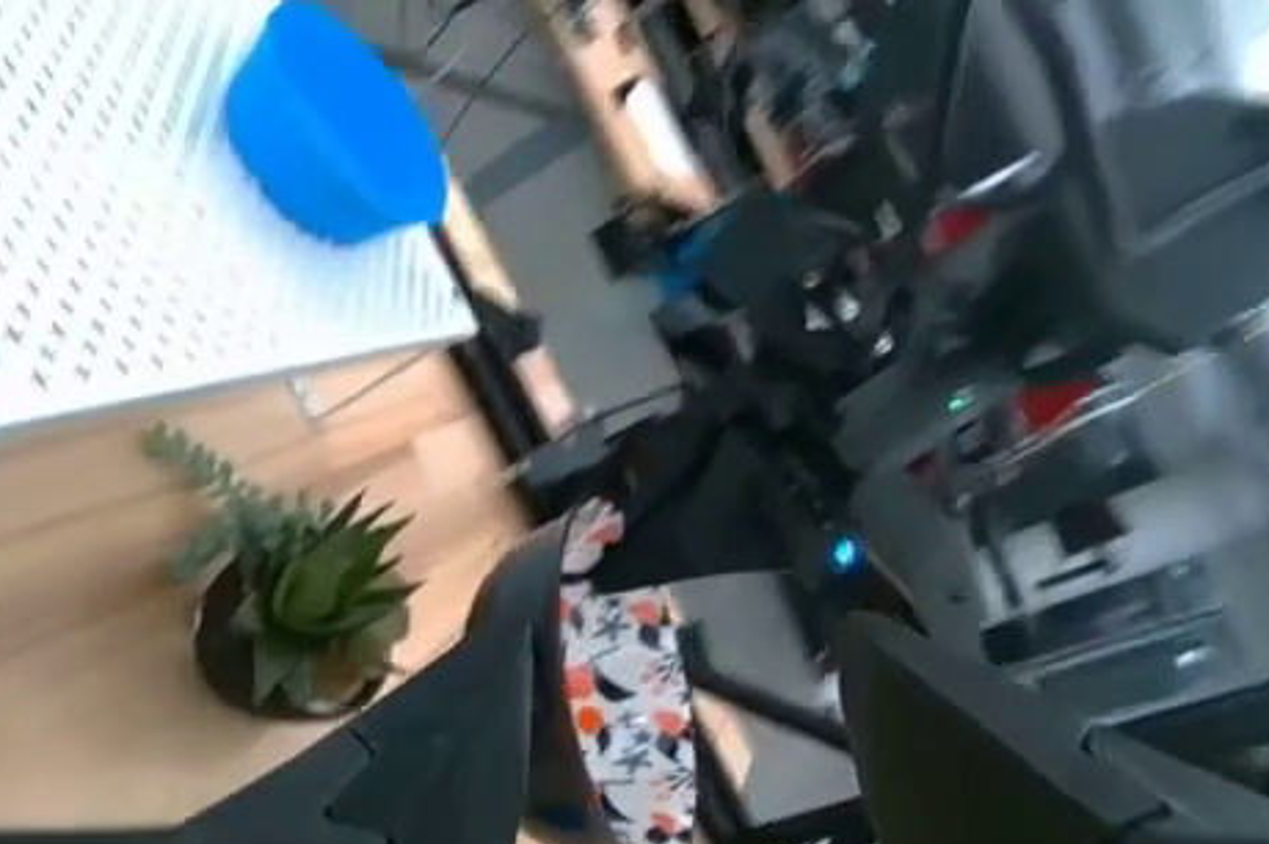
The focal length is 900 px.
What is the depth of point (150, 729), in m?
0.417
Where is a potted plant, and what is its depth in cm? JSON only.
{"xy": [302, 621], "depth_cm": 40.8}
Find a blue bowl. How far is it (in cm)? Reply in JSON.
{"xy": [368, 188], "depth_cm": 41.7}
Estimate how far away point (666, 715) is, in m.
0.323
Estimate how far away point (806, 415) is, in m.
0.290
